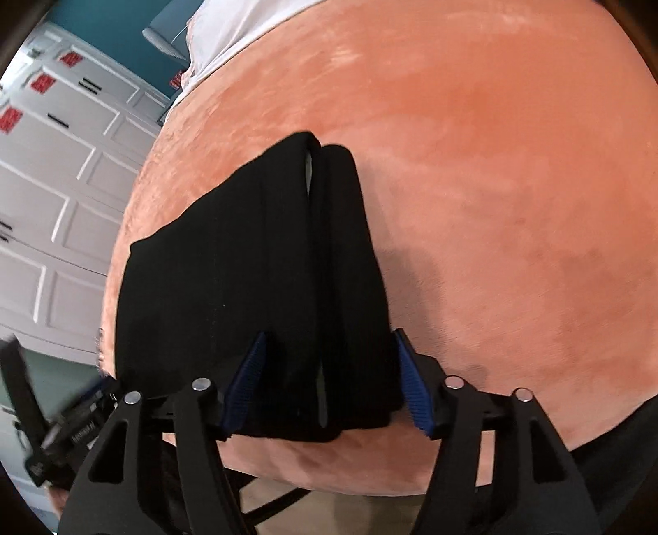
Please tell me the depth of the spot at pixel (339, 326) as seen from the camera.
I'd say 11.5 centimeters.
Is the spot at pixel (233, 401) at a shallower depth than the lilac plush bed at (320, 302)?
No lilac plush bed in view, so I can't say.
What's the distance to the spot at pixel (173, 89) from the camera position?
Close to 136.1 centimeters.
